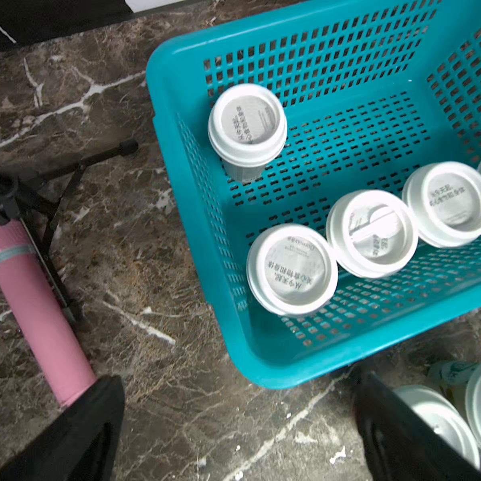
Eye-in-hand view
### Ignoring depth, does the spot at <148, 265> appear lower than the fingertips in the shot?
no

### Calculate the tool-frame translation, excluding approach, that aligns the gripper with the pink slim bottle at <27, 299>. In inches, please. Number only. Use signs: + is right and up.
-7.4, -2.8

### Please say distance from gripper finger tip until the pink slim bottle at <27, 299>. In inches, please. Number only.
9.4

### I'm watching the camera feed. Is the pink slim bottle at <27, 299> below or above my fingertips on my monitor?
above

